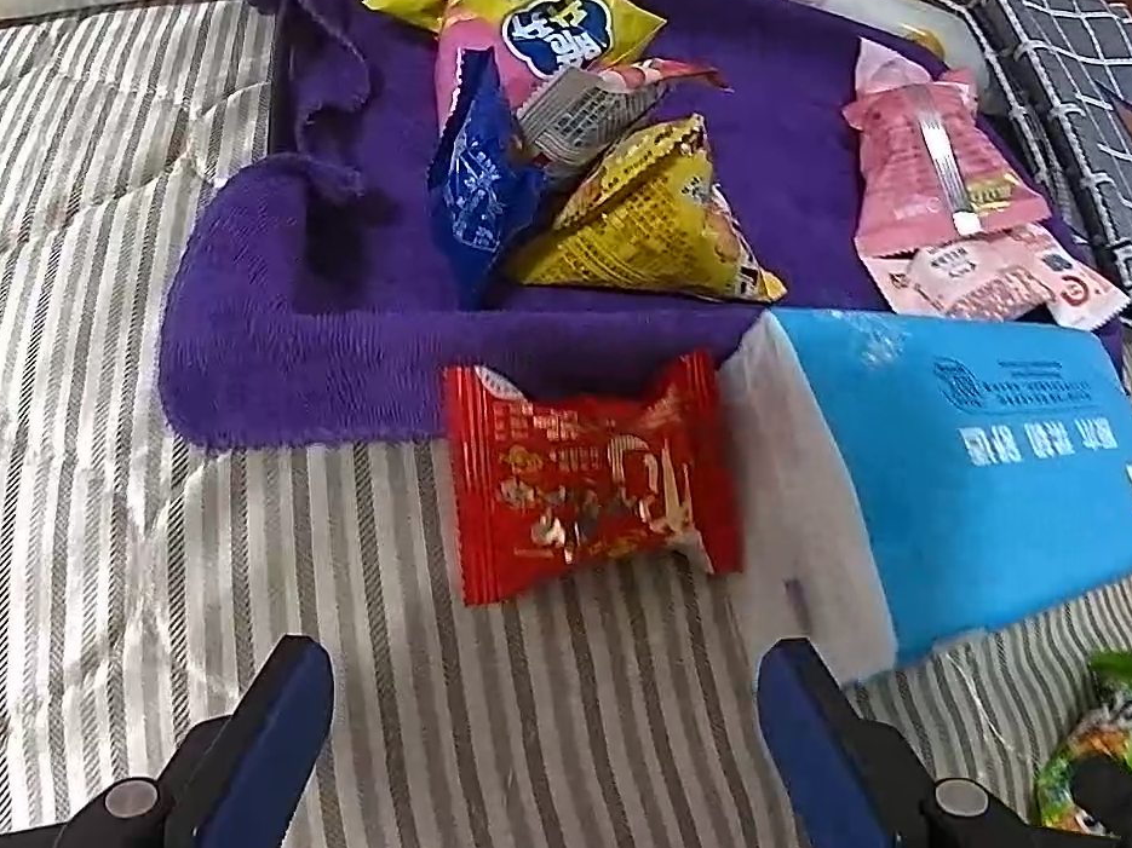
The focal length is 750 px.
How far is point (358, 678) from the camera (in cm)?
16.0
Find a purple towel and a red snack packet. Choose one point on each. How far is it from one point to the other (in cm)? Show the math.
Purple towel: pixel (312, 301), depth ~ 16.4 cm
Red snack packet: pixel (574, 482), depth ~ 16.9 cm
Gap in the image plane ~ 7.3 cm
Depth gap = 16.9 - 16.4 = 0.5 cm
Distance = sqrt(gap in the image plane**2 + depth gap**2) = sqrt(7.3**2 + 0.5**2) = 7.3 cm
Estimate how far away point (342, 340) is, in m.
0.15
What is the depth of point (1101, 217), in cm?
29.7
